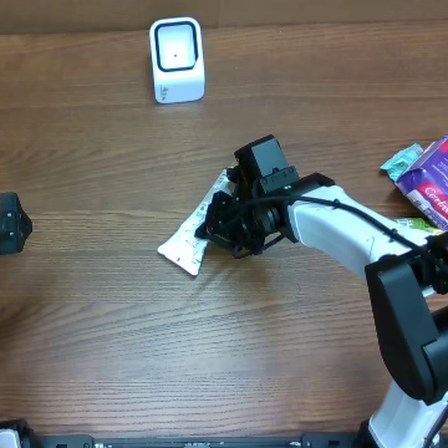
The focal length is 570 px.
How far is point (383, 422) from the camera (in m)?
0.64
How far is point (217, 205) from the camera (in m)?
0.83
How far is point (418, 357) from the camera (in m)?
0.47
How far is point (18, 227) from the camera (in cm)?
61.2
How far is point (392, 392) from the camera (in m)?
0.59
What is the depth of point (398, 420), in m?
0.60
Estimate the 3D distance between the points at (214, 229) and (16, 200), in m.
0.31
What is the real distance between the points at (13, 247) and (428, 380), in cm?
41.4
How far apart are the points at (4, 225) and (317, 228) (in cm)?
33.8
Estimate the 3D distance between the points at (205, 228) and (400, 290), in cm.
37.7
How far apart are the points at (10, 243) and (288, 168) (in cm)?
36.5
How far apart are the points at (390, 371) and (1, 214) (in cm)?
41.7
